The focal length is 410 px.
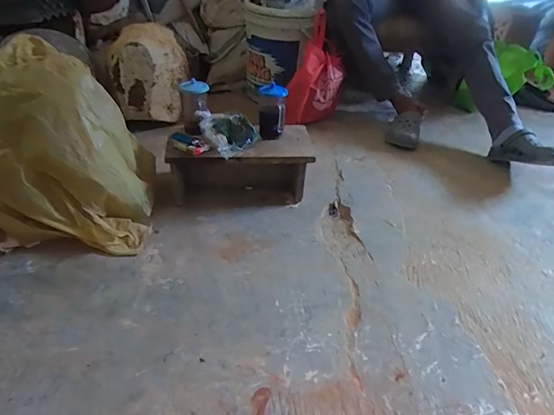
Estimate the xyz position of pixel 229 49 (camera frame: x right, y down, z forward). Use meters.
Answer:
(-0.195, -0.643, 1.664)

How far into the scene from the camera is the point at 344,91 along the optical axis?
5.232 feet

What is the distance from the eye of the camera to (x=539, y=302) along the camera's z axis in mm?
861

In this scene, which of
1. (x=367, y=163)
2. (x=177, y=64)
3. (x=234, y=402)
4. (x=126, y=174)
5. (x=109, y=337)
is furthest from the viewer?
(x=177, y=64)

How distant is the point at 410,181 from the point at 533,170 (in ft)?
1.280

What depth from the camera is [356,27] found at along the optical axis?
1.295m

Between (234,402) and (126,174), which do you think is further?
(126,174)

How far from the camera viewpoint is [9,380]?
69.4 cm

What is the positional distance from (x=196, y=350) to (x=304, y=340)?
0.202 meters

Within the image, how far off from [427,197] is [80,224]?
902 mm

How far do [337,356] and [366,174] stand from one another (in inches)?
25.47

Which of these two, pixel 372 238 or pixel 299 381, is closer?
pixel 299 381

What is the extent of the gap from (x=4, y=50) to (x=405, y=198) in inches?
41.42

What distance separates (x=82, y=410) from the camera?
0.660 metres

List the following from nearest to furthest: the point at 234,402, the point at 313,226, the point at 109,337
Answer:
the point at 234,402
the point at 109,337
the point at 313,226

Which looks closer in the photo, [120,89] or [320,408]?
[320,408]

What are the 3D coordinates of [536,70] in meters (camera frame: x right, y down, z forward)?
(0.948, -0.501, 1.498)

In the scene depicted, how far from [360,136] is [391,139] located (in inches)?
4.15

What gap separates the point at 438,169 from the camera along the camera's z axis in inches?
50.18

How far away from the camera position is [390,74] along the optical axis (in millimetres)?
1529

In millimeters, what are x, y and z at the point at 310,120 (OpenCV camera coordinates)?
(123, -314, 1484)

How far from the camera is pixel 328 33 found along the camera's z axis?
4.450ft

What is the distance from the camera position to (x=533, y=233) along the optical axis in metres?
1.032
